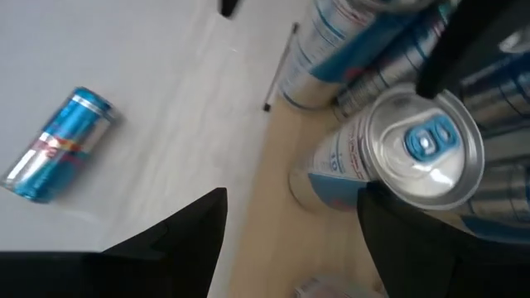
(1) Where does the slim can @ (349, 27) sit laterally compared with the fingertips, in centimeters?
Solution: right: 3.0 cm
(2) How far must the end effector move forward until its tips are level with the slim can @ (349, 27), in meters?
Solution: 0.048 m
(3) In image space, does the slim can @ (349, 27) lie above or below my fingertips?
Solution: above
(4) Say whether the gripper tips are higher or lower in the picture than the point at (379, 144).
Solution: lower
